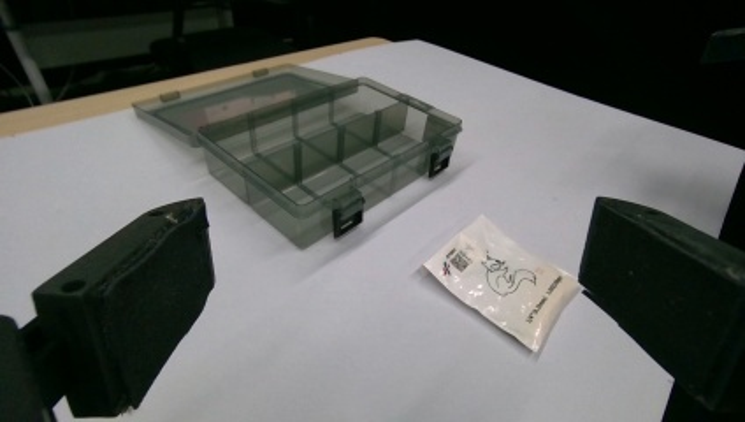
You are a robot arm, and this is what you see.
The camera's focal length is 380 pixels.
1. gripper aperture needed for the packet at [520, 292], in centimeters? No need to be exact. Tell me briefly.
Edge to edge, the packet at [520, 292] spans 8 centimeters.
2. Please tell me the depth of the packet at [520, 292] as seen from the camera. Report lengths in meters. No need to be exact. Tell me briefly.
The distance between the lens and the packet at [520, 292] is 0.25 meters.
